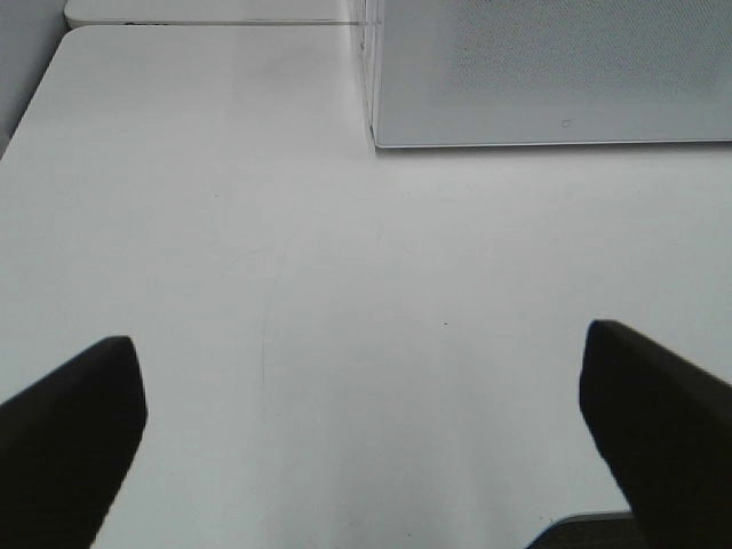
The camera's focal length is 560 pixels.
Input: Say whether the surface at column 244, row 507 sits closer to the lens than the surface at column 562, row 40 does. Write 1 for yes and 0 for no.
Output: 1
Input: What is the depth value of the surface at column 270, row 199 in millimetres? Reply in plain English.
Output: The depth at the surface at column 270, row 199 is 504 mm.
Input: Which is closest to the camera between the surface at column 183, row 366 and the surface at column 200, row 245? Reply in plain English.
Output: Looking at the surface at column 183, row 366 and the surface at column 200, row 245, the camera sits closer to the surface at column 183, row 366.
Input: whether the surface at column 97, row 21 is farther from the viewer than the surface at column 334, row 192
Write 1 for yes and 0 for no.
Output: 1
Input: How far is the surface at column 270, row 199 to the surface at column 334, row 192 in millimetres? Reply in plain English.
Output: A straight line from the surface at column 270, row 199 to the surface at column 334, row 192 would be 58 mm long.
